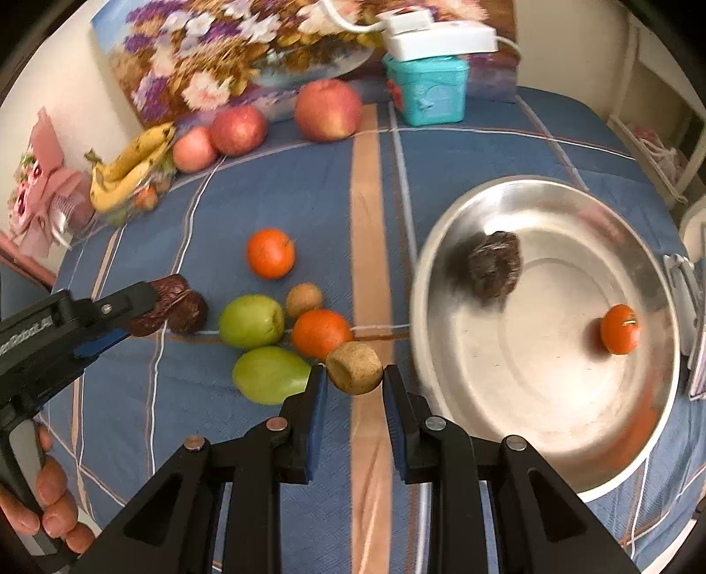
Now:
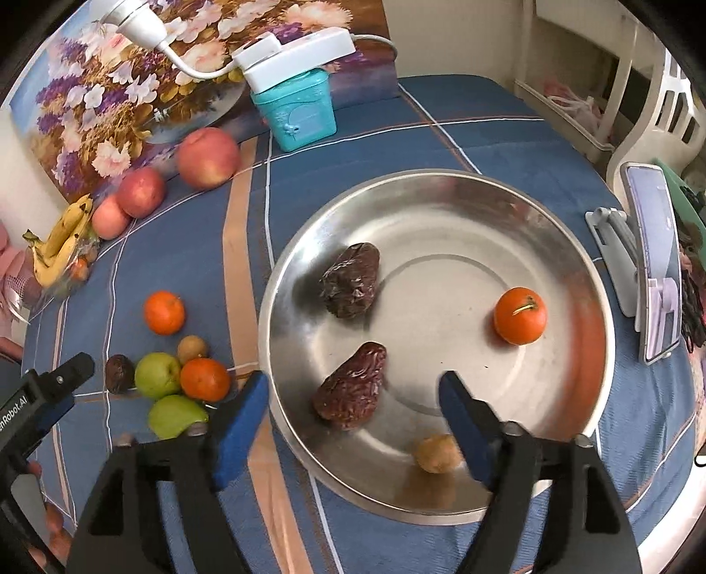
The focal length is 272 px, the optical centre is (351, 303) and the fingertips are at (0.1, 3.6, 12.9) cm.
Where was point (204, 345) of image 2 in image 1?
[322, 297]
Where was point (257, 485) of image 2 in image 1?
[356, 460]
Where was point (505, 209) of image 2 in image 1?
[616, 236]
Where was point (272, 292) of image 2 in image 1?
[429, 256]
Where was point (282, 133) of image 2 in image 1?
[414, 106]
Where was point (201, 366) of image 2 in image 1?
[326, 319]
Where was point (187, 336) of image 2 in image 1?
[303, 284]
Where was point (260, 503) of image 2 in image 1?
[353, 480]
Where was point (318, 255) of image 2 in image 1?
[467, 232]
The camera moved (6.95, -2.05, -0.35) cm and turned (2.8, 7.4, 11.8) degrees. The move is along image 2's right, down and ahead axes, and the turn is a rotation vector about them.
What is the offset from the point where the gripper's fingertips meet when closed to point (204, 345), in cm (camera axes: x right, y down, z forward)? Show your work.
In image 1: (322, 297)
Lens distortion: too large to triangulate
Depth by eye ≈ 18.3 cm
Right of the camera ≈ -11.2 cm
Down from the camera ≈ 3.2 cm
From the fingertips = (right, down, depth) - fingertips = (-11.2, 3.2, 18.3) - (0.1, 3.6, 12.9) = (-11.3, -0.4, 5.4) cm
Between the fingers? no
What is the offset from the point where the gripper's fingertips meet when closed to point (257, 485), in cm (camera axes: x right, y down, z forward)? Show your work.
In image 1: (356, 460)
Lens distortion: too large to triangulate
Depth by eye ≈ 14.8 cm
Right of the camera ≈ -6.5 cm
Down from the camera ≈ 12.5 cm
From the fingertips = (right, down, depth) - fingertips = (-6.5, 12.5, 14.8) - (0.1, 3.6, 12.9) = (-6.6, 8.9, 1.9) cm
Between the fingers? no
